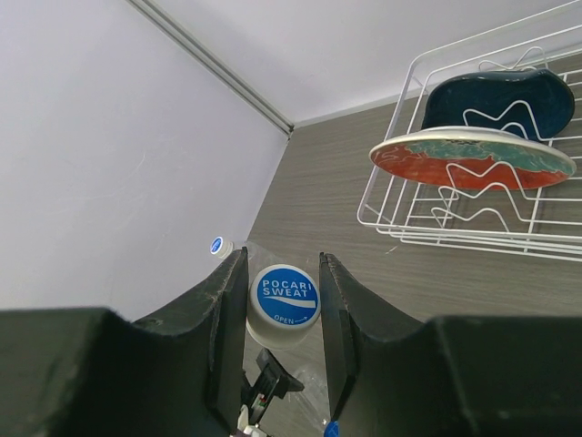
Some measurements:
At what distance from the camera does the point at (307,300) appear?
Estimated at 0.140 m.

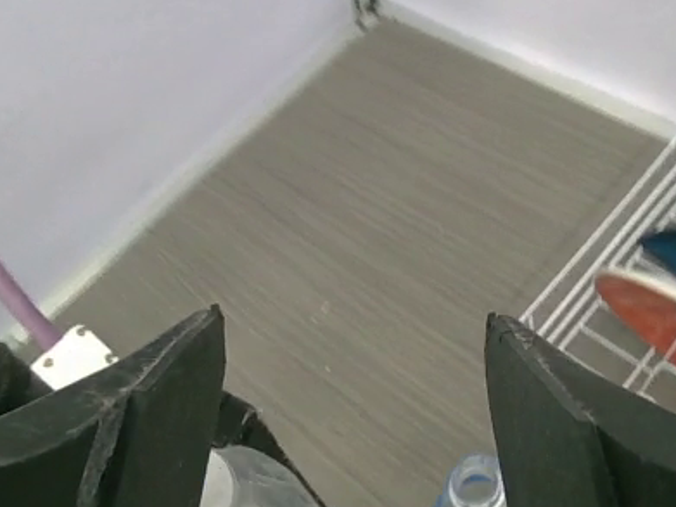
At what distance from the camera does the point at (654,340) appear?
Estimated at 0.548 m.

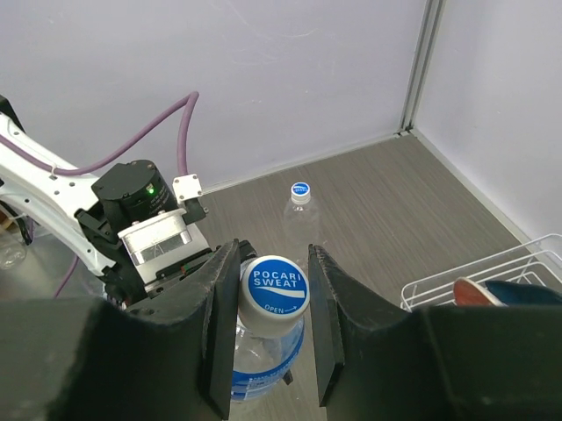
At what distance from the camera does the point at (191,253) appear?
Estimated at 0.264 m.

